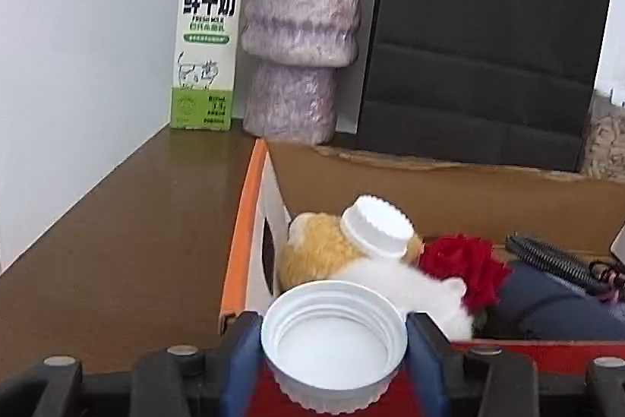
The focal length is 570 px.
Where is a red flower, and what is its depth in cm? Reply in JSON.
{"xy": [456, 255], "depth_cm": 31.9}
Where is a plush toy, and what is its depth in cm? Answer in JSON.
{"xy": [322, 241], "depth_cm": 30.6}
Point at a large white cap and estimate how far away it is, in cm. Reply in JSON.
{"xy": [377, 228], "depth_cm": 30.0}
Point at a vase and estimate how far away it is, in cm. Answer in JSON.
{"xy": [301, 12], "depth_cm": 57.3}
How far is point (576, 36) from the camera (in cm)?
56.9
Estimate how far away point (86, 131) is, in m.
0.764
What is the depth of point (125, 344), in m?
0.287
